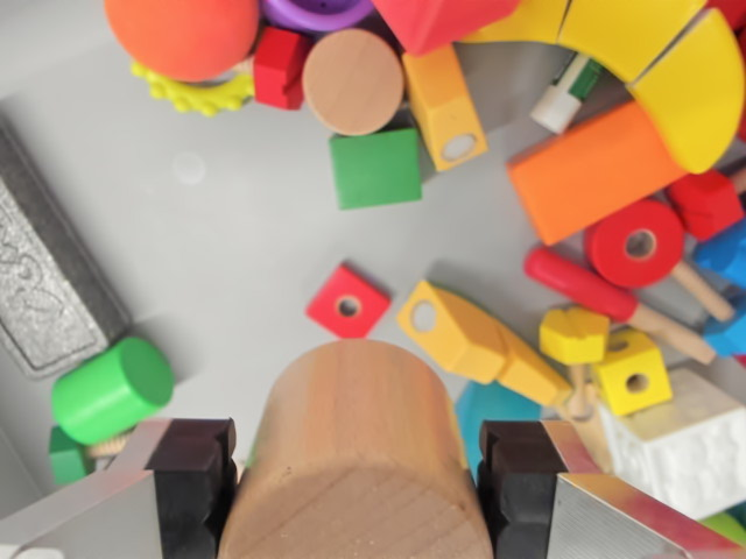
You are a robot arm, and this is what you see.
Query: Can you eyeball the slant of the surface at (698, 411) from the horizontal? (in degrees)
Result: 87°
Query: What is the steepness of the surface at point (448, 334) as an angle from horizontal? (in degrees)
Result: 50°
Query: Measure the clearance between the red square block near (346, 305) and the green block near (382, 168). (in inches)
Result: 1.6 inches
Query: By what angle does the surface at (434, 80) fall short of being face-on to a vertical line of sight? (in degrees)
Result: 31°
